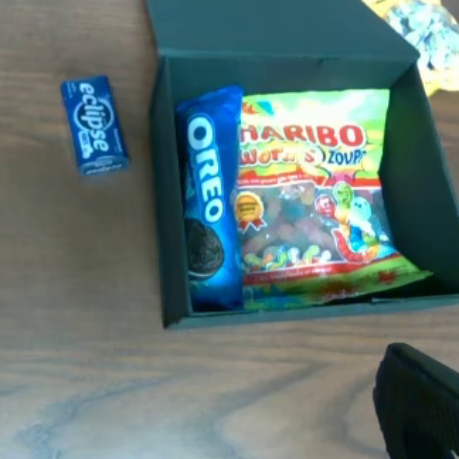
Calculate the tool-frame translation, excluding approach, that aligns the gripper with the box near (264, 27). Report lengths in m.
0.080 metres right / 0.038 metres up
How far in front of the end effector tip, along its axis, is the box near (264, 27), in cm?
Roughly 31.4 centimetres
